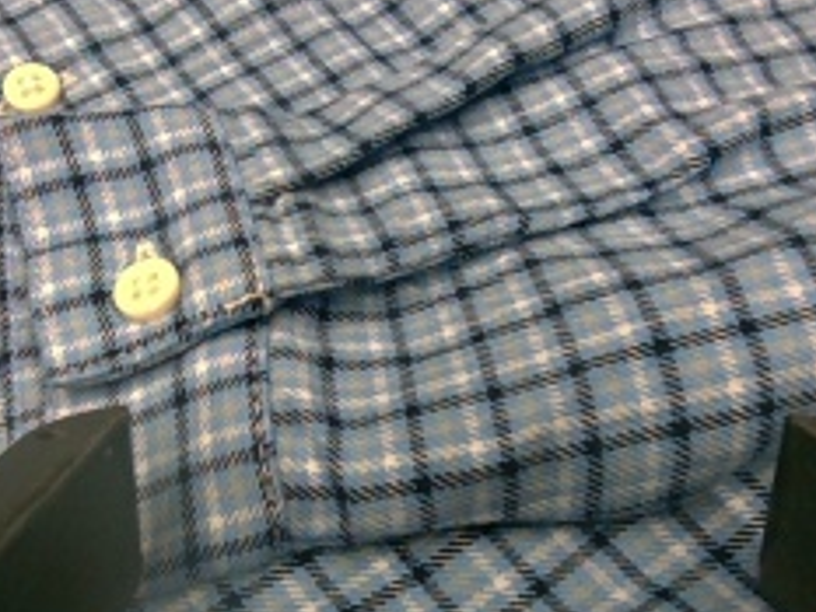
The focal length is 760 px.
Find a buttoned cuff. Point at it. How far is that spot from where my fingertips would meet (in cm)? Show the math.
Where the fingertips would meet: at (439, 456), depth ≈ 11.2 cm
Buttoned cuff: at (148, 274), depth ≈ 11.2 cm
Ahead = object depth - fingertip depth = 11.2 - 11.2 = 0.0 cm
Right of the fingertips ≈ -4.3 cm
Down from the fingertips ≈ -2.7 cm
Straight-line distance = sqrt(ahead^2 + right^2 + down^2) = sqrt(0.0^2 + (-4.3)^2 + (-2.7)^2) = 5.1 cm
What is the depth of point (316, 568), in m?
0.10
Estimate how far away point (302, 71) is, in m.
0.14
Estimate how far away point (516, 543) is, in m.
0.10
